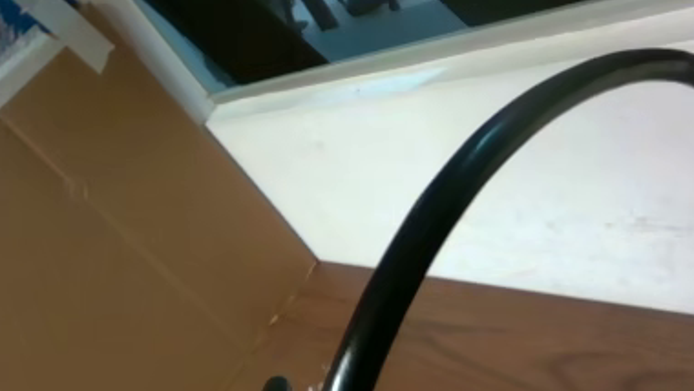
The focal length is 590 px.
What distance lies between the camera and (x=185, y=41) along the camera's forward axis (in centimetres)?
102.3

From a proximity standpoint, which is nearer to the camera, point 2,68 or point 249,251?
point 2,68

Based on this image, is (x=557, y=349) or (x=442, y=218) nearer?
(x=442, y=218)

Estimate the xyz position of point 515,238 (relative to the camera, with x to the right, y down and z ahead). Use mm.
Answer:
(210, 54, 761)

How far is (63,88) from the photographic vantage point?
90.0 centimetres

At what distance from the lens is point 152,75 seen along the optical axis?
0.994 m

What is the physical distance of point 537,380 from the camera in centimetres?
72.2

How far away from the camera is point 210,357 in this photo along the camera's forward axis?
101.8cm

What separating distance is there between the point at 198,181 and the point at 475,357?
1.793 ft

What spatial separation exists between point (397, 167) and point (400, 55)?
0.151 m

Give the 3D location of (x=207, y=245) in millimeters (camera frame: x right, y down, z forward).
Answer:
(-248, 89, 1032)

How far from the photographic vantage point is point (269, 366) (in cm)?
100.4

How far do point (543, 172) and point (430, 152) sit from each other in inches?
5.63

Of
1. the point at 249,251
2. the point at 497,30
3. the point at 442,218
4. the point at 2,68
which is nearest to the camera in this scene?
the point at 442,218

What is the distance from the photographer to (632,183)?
0.593 metres

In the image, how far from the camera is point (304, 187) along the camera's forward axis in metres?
0.988

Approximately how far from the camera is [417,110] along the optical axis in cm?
69.8

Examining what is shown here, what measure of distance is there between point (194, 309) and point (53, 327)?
23.3cm

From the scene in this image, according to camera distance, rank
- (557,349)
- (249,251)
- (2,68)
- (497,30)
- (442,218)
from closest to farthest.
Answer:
(442,218), (497,30), (557,349), (2,68), (249,251)

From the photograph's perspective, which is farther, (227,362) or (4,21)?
(227,362)

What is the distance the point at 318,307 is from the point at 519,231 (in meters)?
0.432

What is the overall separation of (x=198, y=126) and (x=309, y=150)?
0.257 metres

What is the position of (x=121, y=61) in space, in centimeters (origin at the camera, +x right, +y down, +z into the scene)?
(-37.6, -22.3, 96.2)
